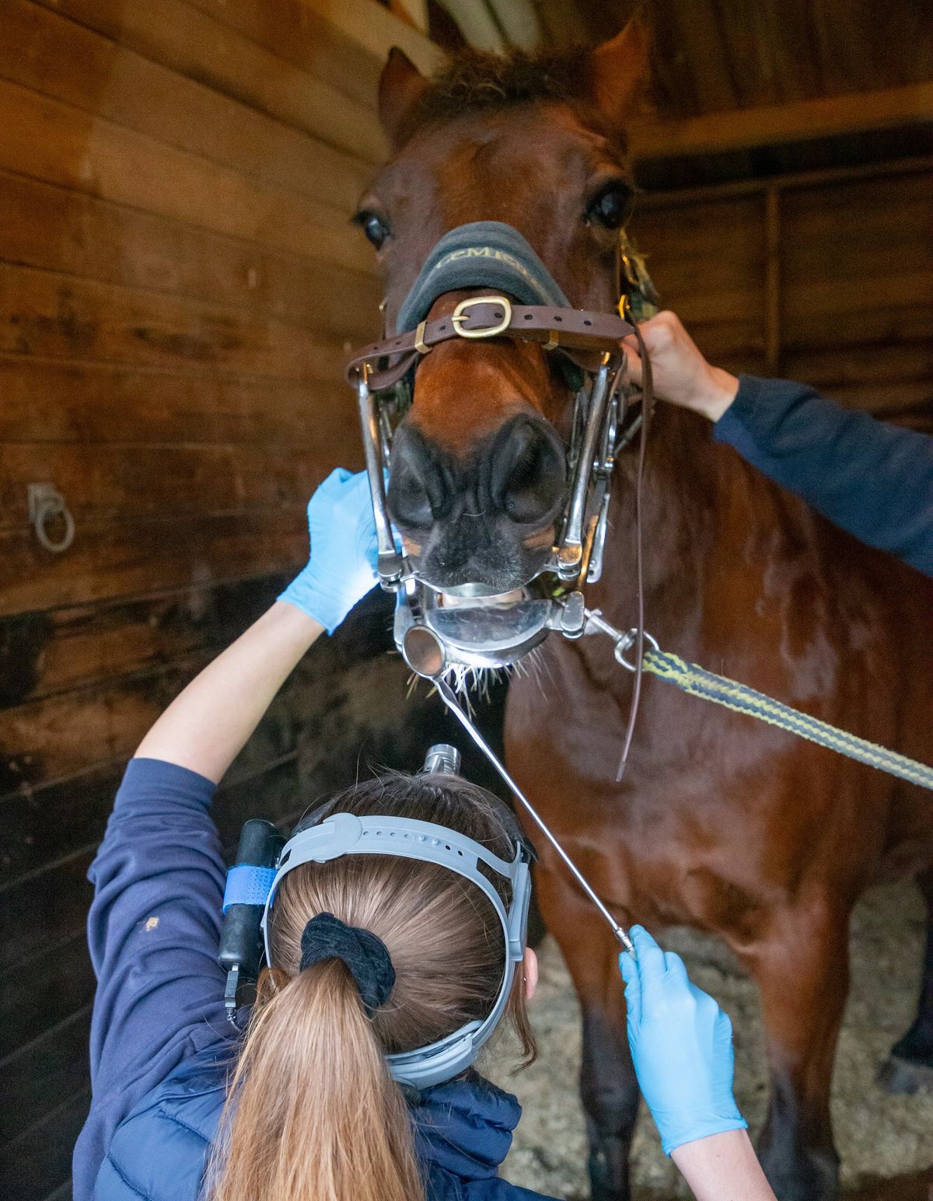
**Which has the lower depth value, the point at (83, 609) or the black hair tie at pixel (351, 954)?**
the black hair tie at pixel (351, 954)

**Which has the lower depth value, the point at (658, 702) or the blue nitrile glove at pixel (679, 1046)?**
the blue nitrile glove at pixel (679, 1046)

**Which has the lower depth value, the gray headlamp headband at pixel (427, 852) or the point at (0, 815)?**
the gray headlamp headband at pixel (427, 852)

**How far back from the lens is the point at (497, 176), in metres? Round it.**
1.16 metres

